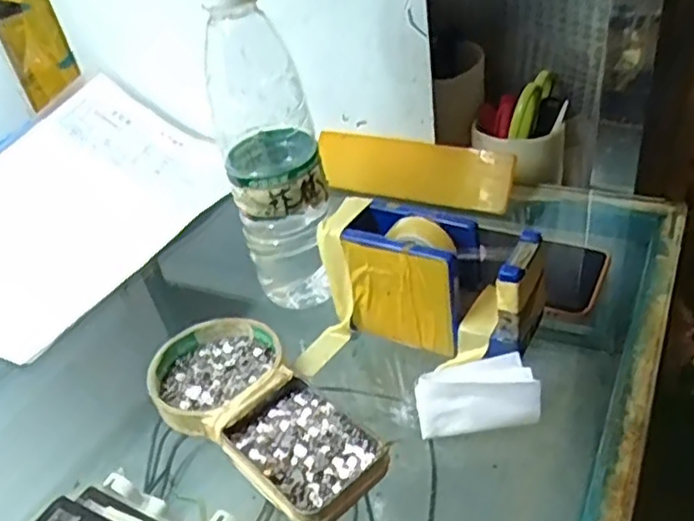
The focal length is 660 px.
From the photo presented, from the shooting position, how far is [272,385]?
1.330ft

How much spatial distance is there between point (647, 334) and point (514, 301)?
4.63 inches

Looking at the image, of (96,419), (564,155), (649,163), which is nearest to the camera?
(564,155)

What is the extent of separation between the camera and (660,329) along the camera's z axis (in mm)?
424

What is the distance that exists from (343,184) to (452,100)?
0.126 meters

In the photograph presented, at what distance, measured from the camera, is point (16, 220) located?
2.130 feet

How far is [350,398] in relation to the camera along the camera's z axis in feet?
2.048

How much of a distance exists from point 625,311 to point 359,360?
266 mm

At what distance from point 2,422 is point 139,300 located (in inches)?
10.90

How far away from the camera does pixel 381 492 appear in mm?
547

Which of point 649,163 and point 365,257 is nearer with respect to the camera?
point 365,257

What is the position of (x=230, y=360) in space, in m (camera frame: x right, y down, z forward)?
(-0.077, 0.067, 0.449)

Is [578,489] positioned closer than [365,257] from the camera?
No

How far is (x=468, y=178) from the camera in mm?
566

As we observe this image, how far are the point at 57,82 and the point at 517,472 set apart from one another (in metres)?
0.639

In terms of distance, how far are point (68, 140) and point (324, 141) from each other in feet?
0.870

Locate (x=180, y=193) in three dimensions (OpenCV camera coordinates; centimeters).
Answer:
(-16.1, -6.5, 66.4)

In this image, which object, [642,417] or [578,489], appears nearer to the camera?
[642,417]

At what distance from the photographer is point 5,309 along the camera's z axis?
1.840 feet

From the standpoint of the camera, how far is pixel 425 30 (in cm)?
52.9

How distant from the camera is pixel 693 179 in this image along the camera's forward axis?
1.277 meters

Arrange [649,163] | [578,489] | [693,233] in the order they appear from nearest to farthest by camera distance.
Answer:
[578,489] < [649,163] < [693,233]

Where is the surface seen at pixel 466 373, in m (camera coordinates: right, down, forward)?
(0.069, 0.065, 0.378)
